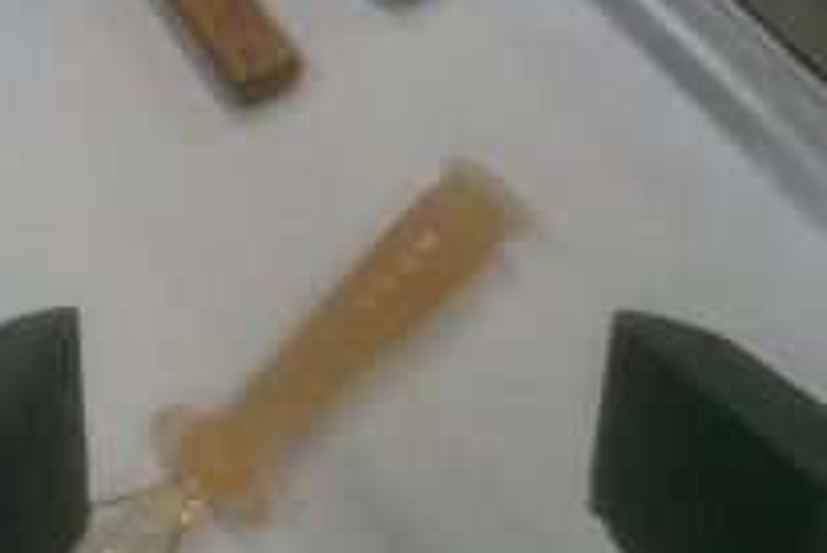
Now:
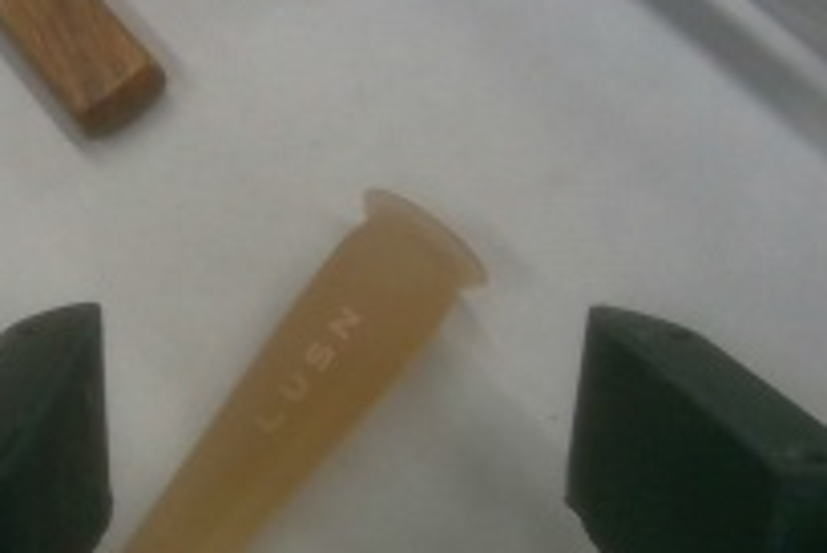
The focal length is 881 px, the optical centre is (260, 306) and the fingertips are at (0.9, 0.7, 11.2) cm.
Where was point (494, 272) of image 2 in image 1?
[529, 230]
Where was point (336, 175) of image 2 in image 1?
[420, 153]
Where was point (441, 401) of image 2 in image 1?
[478, 323]
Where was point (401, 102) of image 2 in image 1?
[472, 108]
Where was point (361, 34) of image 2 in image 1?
[446, 57]
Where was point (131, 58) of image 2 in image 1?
[279, 51]
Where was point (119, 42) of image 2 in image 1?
[272, 38]
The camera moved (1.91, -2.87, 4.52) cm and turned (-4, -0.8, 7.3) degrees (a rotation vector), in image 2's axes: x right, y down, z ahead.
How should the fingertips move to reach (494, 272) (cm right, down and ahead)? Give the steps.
Match in image 1: (529, 230)
Lens distortion: small
With the camera's turn undone = (529, 230) rotated by (4, 0.8, -7.3) degrees = (529, 132)
Shift in y = 132 - 272 = -140 px
Pixels from centre = 132 - 306 = -174 px
Depth = (focal length · move down - pixels from centre · move ahead) / shift = (881 · (-2.87) - (-174) · 4.52) / (-140) = (-2528.47 - (-786.48)) / (-140) = -1741.99 / (-140) = 12.4 cm
Right of the camera = (x - centre x) · depth / focal length = (494 - 260) · 12.4 / 881 = 3.3 cm
Down from the camera = (y - centre y) · depth / focal length = (272 - 306) · 12.4 / 881 = -0.5 cm
From the fingertips = (right, down, depth) - fingertips = (3.3, -0.5, 12.4) - (0.9, 0.7, 11.2) = (2.4, -1.2, 1.2) cm
Is that point where the fingertips would close? maybe
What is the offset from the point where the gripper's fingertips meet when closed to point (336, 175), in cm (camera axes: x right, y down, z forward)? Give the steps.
Match in image 1: (420, 153)
Lens distortion: small
With the camera's turn undone = (420, 153) rotated by (4, 0.8, -7.3) degrees = (410, 68)
Shift in y = 68 - 175 = -107 px
Pixels from centre = 68 - 306 = -238 px
Depth = (focal length · move down - pixels from centre · move ahead) / shift = (881 · (-2.87) - (-238) · 4.52) / (-107) = (-2528.47 - (-1075.76)) / (-107) = -1452.71 / (-107) = 13.6 cm
Right of the camera = (x - centre x) · depth / focal length = (336 - 260) · 13.6 / 881 = 1.2 cm
Down from the camera = (y - centre y) · depth / focal length = (175 - 306) · 13.6 / 881 = -2.0 cm
From the fingertips = (right, down, depth) - fingertips = (1.2, -2.0, 13.6) - (0.9, 0.7, 11.2) = (0.3, -2.7, 2.4) cm
Is that point where the fingertips would close? no
